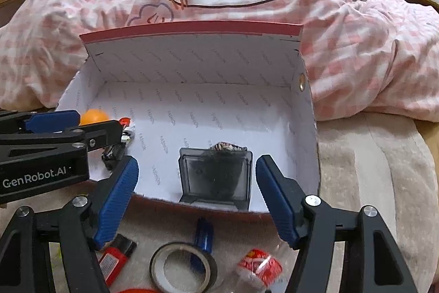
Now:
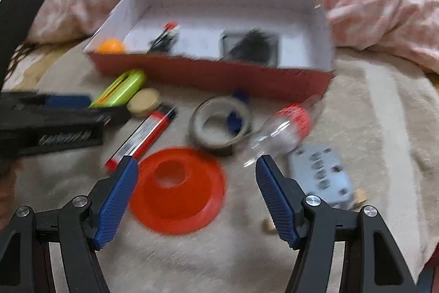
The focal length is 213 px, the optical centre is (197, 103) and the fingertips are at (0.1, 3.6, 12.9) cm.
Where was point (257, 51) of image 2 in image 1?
[224, 171]
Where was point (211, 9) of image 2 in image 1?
[173, 89]
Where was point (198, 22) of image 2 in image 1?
[158, 109]
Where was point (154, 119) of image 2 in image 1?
[111, 258]
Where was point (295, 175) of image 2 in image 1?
out of view
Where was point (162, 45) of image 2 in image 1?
[114, 155]
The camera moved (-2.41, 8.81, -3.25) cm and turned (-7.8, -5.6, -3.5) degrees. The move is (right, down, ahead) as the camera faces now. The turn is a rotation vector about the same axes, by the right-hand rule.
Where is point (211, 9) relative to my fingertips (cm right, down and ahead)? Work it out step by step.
Match in image 1: (173, 89)
Lens distortion: too large to triangulate
Depth by eye ≈ 30.9 cm
Right of the camera ≈ 2.1 cm
Down from the camera ≈ -14.5 cm
Offset = (right, down, depth) - fingertips = (2.1, -14.5, 30.9) - (0.1, 3.6, 12.9) = (2.0, -18.1, 18.0) cm
If I closed now, would that point be between the fingertips? no
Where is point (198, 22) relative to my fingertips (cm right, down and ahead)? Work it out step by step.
Match in image 1: (158, 109)
Lens distortion: too large to triangulate
Depth by eye ≈ 29.5 cm
Right of the camera ≈ 0.0 cm
Down from the camera ≈ -11.8 cm
Offset = (right, down, depth) - fingertips = (0.0, -11.8, 29.5) - (0.1, 3.6, 12.9) = (-0.1, -15.4, 16.6) cm
If I closed now, would that point be between the fingertips? no
